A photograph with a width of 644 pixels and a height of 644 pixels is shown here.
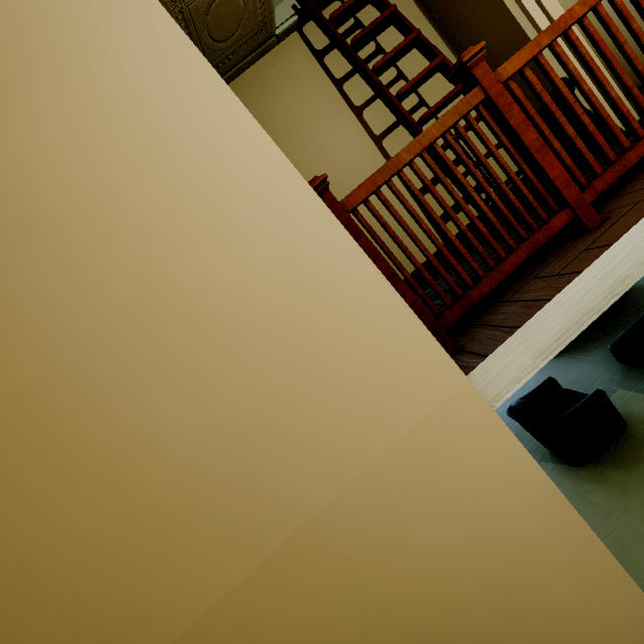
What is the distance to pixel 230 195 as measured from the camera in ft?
4.06

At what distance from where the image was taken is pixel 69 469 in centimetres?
122

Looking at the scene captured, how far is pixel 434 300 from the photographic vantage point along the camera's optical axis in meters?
2.64

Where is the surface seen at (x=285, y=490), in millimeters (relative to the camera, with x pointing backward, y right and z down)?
(-1292, -147, 676)

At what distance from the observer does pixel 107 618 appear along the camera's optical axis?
49.1 inches

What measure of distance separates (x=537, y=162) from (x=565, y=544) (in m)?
1.79

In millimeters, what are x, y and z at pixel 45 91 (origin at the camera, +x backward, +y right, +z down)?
(-1167, -1001, -837)

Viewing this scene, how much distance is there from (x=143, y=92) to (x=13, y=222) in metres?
0.67

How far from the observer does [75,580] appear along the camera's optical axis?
1.23 m

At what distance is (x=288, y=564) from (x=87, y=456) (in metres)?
0.89

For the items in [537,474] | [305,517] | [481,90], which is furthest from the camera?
[481,90]

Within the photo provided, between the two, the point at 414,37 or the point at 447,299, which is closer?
the point at 447,299

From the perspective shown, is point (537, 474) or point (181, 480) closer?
point (181, 480)

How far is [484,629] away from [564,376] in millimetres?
5101

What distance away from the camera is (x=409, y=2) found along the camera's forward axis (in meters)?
3.33

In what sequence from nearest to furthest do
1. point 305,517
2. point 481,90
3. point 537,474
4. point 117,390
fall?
point 117,390, point 305,517, point 537,474, point 481,90

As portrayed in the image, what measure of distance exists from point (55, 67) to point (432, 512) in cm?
224

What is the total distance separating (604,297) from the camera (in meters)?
1.40

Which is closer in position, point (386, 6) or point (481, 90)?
point (481, 90)

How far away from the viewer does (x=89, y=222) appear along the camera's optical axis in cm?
119

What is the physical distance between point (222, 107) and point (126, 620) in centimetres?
201

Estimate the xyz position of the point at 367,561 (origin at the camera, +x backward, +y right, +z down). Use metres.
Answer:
(-1.33, 0.19, 0.99)

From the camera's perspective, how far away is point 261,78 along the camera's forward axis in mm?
3223
